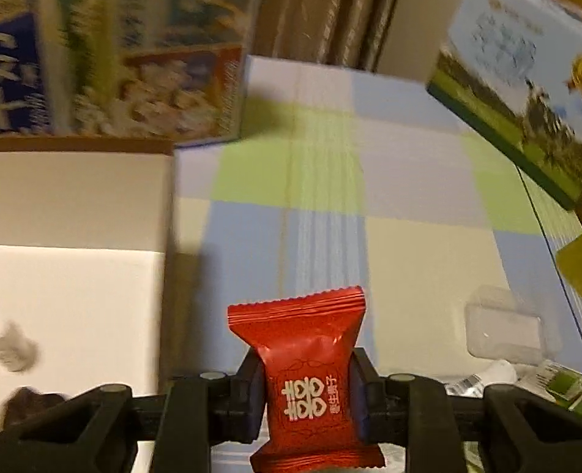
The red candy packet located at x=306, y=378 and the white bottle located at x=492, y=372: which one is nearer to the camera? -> The red candy packet.
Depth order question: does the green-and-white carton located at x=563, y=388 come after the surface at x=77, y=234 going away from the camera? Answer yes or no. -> No.
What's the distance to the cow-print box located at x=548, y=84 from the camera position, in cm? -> 46.0 cm.
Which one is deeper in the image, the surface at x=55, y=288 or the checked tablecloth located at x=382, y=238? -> The checked tablecloth located at x=382, y=238.
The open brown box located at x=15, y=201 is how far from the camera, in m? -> 0.300 m.
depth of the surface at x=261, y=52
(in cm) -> 151.0 cm.
